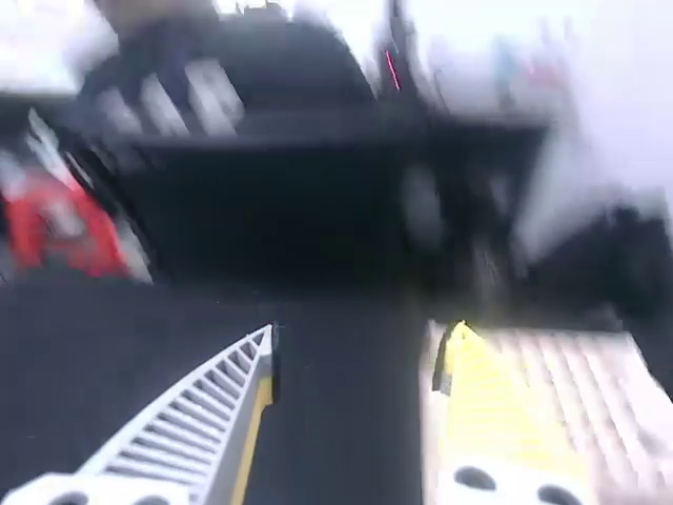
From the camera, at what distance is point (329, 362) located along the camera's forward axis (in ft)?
1.555

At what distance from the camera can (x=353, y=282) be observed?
0.592m

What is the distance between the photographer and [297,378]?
1.498 ft

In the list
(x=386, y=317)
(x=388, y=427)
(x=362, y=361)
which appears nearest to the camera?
(x=388, y=427)

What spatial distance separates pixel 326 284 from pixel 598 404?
0.997 ft

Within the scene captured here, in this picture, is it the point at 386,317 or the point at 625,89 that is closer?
the point at 386,317

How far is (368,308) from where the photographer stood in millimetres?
546

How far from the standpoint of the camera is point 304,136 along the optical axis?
0.521 m

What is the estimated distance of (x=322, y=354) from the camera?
483 mm

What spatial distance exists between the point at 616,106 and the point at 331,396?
869 millimetres

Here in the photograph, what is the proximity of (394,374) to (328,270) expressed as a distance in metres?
0.180

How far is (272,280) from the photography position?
597mm

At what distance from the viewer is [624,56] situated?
947 mm

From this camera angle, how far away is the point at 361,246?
583mm

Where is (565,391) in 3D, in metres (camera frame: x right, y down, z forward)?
(0.220, 0.133, 0.438)

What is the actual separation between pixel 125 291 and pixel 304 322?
227 mm

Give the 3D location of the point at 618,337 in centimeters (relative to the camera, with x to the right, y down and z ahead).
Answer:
(30.5, 9.5, 49.8)

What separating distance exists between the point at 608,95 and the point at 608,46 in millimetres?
93

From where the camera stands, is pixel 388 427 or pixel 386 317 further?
pixel 386 317

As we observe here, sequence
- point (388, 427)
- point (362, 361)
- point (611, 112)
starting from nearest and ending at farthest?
1. point (388, 427)
2. point (362, 361)
3. point (611, 112)

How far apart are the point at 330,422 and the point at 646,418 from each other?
271mm

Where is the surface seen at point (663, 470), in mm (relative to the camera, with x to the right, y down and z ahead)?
(262, 174, 367)

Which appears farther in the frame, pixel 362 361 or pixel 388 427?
pixel 362 361
